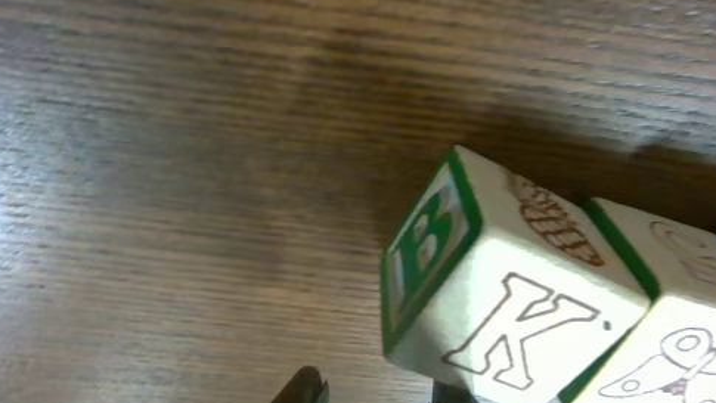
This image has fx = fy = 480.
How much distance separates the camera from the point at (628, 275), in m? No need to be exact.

0.07 metres.

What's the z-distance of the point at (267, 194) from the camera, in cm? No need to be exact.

10 centimetres.

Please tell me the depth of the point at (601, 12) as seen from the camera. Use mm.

78 millimetres.

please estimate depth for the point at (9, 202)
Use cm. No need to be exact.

10 centimetres.

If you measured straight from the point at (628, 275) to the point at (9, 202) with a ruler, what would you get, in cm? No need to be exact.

12 centimetres.

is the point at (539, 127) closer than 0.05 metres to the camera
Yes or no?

No.

